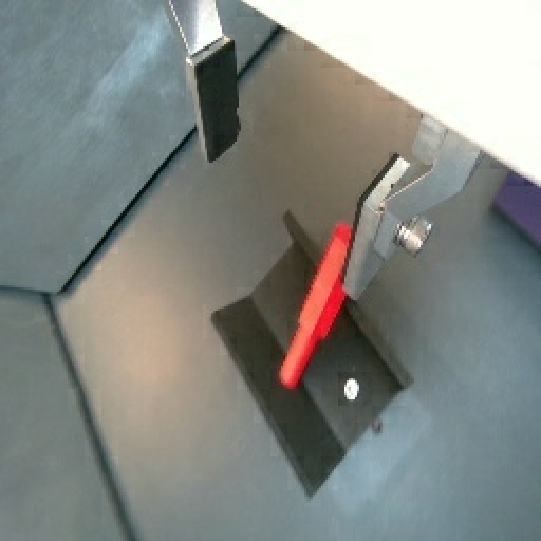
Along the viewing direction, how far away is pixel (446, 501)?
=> The distance between the lens and pixel (446, 501) is 21.8 cm.
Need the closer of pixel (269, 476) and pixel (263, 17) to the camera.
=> In the depth comparison of pixel (269, 476) and pixel (263, 17), the closer one is pixel (269, 476).
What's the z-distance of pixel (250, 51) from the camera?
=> From the viewpoint of this photo, pixel (250, 51) is 33.4 cm away.
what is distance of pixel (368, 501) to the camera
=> The estimated depth of pixel (368, 501) from the camera is 23.1 cm.
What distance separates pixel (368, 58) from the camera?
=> Looking through the camera, pixel (368, 58) is about 6.6 cm away.
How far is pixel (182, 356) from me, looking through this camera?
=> The photo places pixel (182, 356) at a depth of 29.6 cm.
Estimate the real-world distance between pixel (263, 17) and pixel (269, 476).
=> The real-world distance between pixel (263, 17) and pixel (269, 476) is approximately 31.9 cm.
